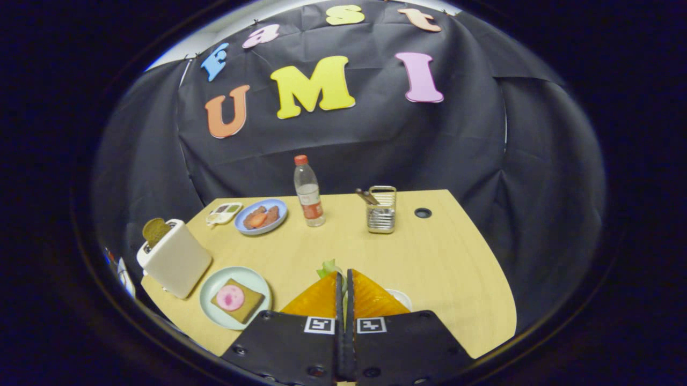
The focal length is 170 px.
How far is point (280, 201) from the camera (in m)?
0.626
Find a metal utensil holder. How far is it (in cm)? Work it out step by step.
Position in the image: (380, 212)
Endpoints: (366, 208), (395, 209)
Apparent span = sqrt((395 - 366)^2 + (209 - 208)^2) = 29 px
Physical span ≈ 7.9 cm
Distance from the camera = focal length * physical span / apparent span = 170 * 7.9 / 29 = 46.3 cm
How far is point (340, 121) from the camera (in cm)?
67.5
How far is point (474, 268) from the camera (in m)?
0.276
